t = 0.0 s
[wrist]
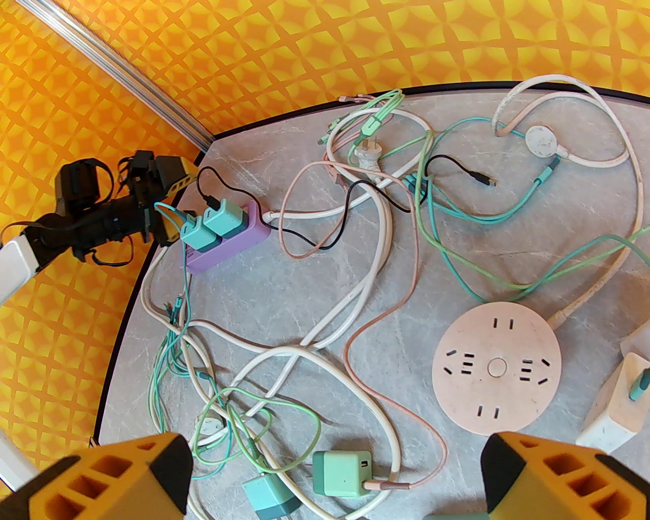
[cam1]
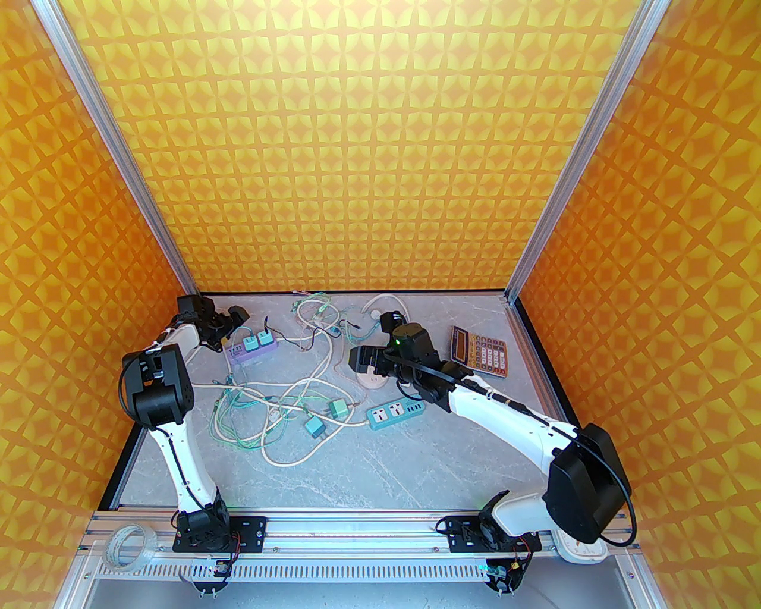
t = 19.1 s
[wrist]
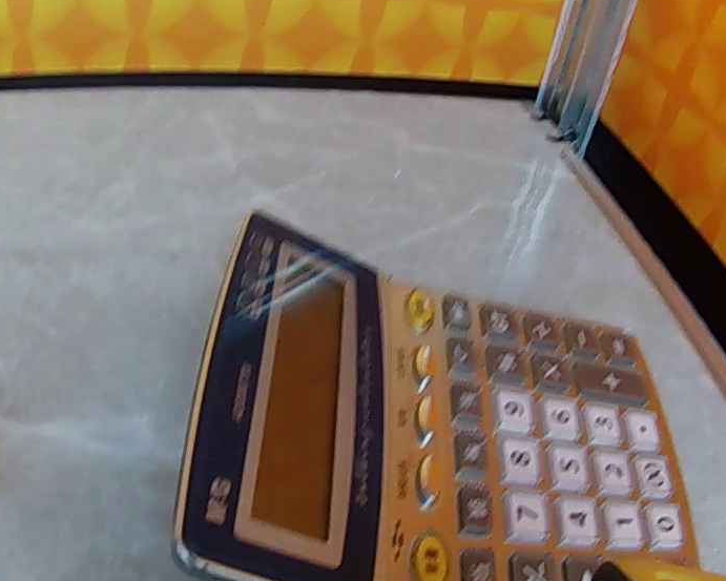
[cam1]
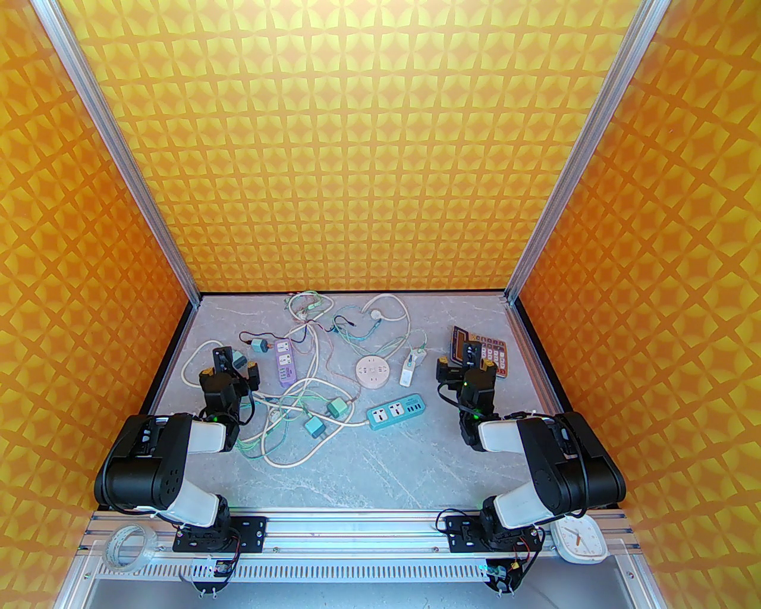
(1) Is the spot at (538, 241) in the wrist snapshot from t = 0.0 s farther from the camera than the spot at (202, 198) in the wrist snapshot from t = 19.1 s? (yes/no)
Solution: No
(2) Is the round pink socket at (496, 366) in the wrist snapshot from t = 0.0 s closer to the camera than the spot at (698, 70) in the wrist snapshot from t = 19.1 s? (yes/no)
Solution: Yes
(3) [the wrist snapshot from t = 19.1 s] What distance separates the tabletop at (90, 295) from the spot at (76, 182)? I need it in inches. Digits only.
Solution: 3.1
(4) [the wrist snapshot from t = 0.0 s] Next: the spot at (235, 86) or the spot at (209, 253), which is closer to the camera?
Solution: spot at (209, 253)
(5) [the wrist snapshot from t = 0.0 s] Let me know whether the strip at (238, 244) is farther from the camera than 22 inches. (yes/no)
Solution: No
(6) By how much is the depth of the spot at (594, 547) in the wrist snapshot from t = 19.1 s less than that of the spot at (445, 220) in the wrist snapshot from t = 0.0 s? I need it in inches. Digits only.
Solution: 4.5
